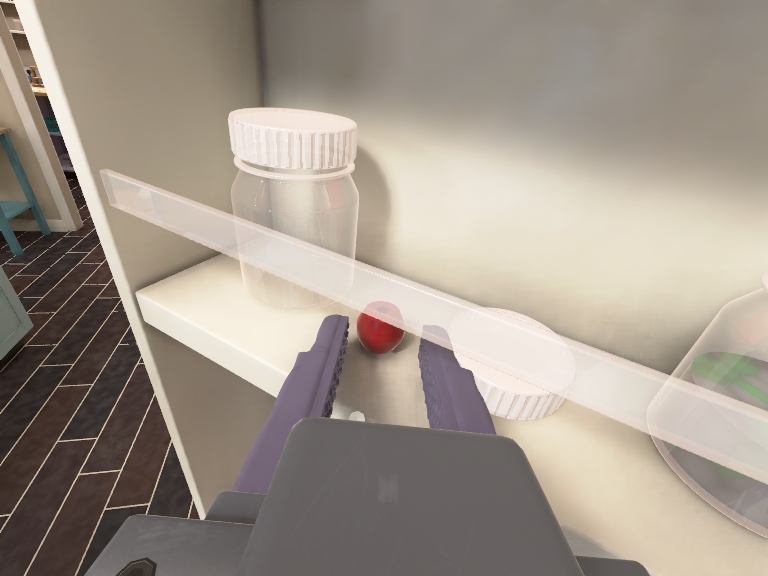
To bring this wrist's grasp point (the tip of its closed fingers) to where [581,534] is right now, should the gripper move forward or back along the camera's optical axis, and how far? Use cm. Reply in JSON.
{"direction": "back", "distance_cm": 4.7}

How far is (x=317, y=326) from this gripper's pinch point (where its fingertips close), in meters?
0.045

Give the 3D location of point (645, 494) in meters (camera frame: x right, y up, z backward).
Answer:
(0.098, -0.077, -0.134)

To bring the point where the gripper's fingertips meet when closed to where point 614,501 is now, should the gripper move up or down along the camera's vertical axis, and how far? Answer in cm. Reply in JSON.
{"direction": "down", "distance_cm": 5.5}

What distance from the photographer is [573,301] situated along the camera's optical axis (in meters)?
0.198

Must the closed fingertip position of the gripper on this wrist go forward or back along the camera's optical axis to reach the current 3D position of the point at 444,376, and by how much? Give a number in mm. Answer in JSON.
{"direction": "back", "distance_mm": 44}

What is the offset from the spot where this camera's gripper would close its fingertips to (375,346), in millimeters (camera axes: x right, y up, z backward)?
(-4, -6, -6)

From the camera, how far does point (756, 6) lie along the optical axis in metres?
0.123

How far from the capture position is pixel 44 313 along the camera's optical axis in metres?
2.141

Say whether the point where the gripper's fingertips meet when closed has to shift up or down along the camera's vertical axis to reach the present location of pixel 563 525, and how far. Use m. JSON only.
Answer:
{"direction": "down", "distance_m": 0.058}

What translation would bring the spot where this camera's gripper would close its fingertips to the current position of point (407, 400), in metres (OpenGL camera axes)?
(0.010, -0.027, 0.008)

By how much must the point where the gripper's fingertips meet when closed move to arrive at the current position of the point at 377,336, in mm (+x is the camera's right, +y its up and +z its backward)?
(-3, 0, -3)

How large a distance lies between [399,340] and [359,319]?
0.022m

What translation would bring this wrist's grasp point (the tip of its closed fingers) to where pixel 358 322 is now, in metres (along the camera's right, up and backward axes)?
(-0.013, 0.006, -0.010)

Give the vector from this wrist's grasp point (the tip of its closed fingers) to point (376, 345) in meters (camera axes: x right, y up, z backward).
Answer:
(-0.004, -0.005, -0.006)

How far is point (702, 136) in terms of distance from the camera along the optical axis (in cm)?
14.4

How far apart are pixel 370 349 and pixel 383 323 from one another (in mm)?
17

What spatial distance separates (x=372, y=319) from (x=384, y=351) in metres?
0.019

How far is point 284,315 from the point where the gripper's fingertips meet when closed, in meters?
0.065

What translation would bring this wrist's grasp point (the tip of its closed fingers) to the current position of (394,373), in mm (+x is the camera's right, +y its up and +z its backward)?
(5, -18, -5)
